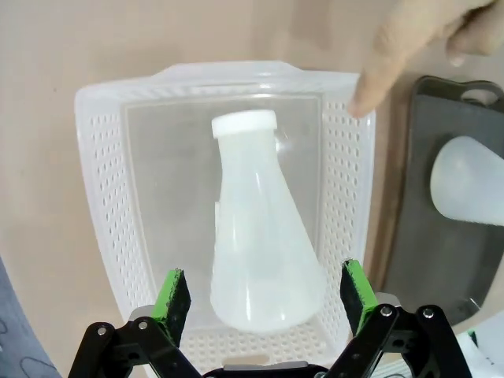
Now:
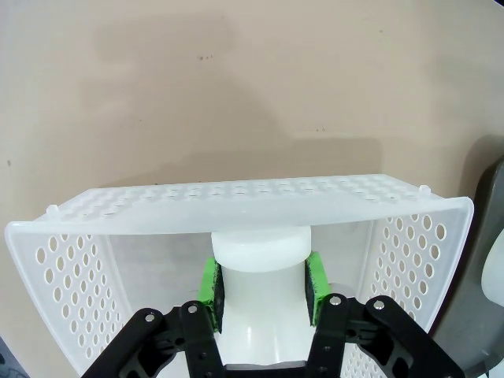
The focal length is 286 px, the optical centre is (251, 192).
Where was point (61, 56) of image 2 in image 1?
[108, 16]
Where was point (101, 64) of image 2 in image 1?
[137, 21]
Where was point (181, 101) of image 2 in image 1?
[188, 43]
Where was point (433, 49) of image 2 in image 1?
[353, 11]
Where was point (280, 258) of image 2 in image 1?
[251, 118]
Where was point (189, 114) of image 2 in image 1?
[193, 51]
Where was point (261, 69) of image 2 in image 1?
[238, 25]
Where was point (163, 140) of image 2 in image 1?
hidden
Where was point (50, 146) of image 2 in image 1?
[93, 75]
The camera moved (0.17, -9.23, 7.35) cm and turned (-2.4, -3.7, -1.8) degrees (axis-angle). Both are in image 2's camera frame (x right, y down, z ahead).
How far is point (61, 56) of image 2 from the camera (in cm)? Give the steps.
Match in image 1: (108, 16)
Lens distortion: too large to triangulate
Depth by eye ≈ 13.1 cm
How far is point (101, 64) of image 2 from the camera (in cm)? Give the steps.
Match in image 1: (137, 21)
Lens distortion: too large to triangulate
Depth by eye ≈ 13.6 cm
